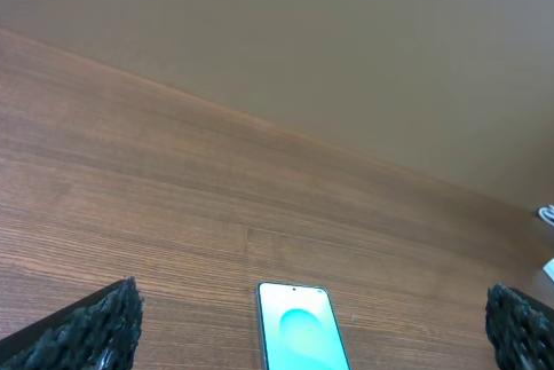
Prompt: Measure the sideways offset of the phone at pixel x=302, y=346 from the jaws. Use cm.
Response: 1.5 cm left

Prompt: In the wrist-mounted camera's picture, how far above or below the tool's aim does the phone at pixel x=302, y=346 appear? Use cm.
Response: 17.9 cm down

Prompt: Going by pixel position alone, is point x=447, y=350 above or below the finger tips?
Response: below

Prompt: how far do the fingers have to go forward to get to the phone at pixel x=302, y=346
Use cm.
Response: around 13.0 cm

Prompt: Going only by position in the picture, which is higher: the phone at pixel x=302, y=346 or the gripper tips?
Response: the gripper tips

